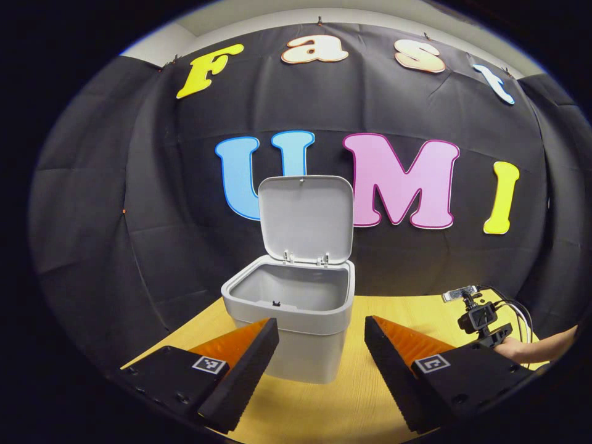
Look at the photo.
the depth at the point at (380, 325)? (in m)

The camera is 0.111 meters from the point at (380, 325).

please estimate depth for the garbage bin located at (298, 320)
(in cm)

Looks like 23.2 centimeters.

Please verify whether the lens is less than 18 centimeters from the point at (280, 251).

nope

